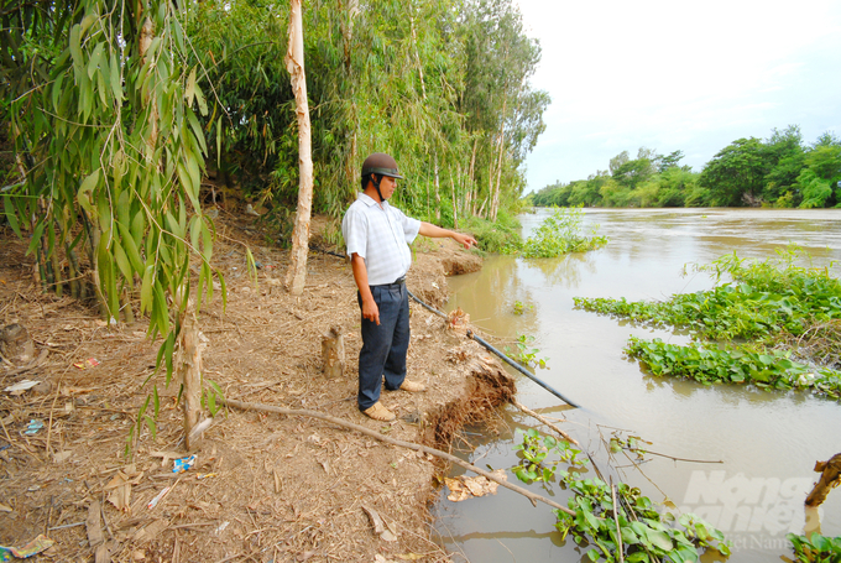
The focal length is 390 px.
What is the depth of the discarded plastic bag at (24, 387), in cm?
247.3
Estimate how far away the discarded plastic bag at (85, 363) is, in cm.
287.9
